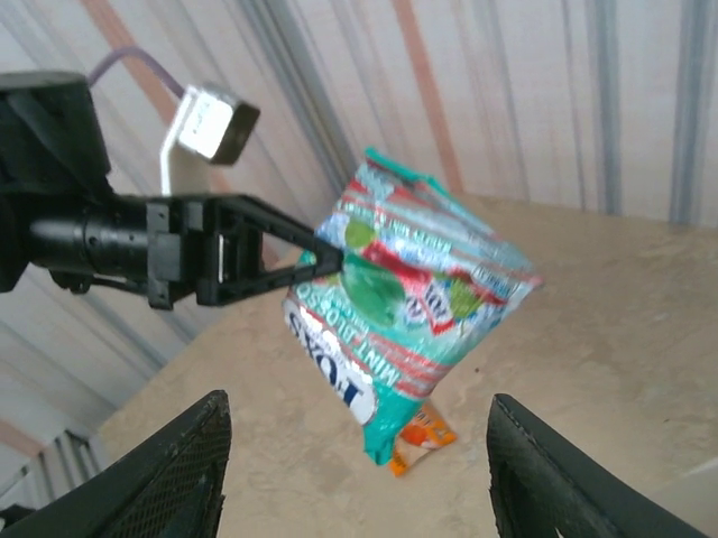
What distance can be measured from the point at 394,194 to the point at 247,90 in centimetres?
68.6

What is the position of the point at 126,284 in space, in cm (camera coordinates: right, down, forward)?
(-15.3, 1.2, 29.2)

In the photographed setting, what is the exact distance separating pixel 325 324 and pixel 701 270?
478mm

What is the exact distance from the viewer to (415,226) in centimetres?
23.3

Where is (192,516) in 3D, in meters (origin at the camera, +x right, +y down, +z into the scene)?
(-0.030, 0.046, 0.080)

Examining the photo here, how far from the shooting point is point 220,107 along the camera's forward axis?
24.2 cm

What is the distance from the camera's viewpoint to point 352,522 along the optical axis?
1.483 feet

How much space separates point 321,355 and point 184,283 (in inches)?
3.61

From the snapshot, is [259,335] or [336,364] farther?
[259,335]

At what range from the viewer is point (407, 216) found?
23.7 cm

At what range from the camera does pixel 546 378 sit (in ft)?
1.59

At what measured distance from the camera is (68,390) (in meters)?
0.75

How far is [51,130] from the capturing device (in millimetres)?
244

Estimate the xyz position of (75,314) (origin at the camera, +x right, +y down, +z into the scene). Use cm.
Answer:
(-46.7, 8.0, 72.9)

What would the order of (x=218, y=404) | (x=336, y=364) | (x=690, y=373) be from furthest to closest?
(x=690, y=373)
(x=336, y=364)
(x=218, y=404)

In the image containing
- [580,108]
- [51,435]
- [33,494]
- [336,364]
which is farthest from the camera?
[51,435]

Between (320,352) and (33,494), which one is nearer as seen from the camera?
(320,352)

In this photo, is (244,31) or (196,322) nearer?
(244,31)

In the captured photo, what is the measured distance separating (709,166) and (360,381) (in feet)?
1.65

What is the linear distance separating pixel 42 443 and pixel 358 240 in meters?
0.79

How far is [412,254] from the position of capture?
9.25 inches

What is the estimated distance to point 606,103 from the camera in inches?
20.79

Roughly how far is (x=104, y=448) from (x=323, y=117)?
2.373ft
